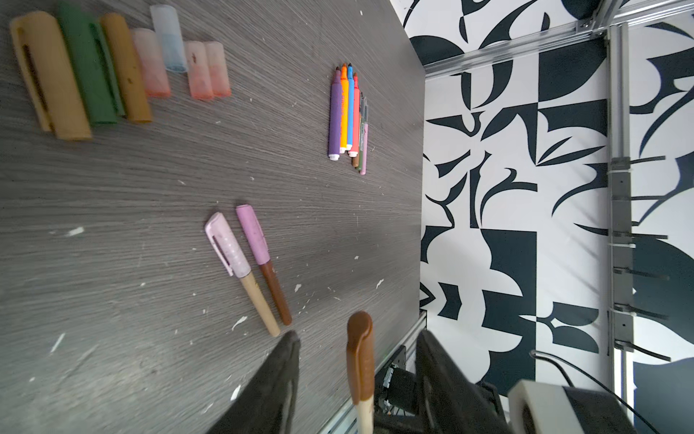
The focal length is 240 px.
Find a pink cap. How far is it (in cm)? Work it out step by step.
Position in the image: (244, 210)
Opposite edges: (242, 205), (266, 262)
Apparent size = sqrt((266 - 242)^2 + (262 - 205)^2) = 62 px
Physical size ≈ 5.8 cm
Depth = focal length * physical size / apparent size = 240 * 5.8 / 62 = 22.5 cm
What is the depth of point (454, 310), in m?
0.740
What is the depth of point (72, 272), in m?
0.140
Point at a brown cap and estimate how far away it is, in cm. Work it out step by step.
Position in the image: (360, 369)
Opposite edges: (346, 358), (373, 357)
Apparent size = sqrt((373 - 346)^2 + (358 - 357)^2) = 27 px
Physical size ≈ 1.4 cm
Depth = focal length * physical size / apparent size = 240 * 1.4 / 27 = 12.4 cm
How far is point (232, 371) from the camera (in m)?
0.223
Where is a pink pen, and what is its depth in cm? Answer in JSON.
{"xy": [225, 245], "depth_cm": 20.5}
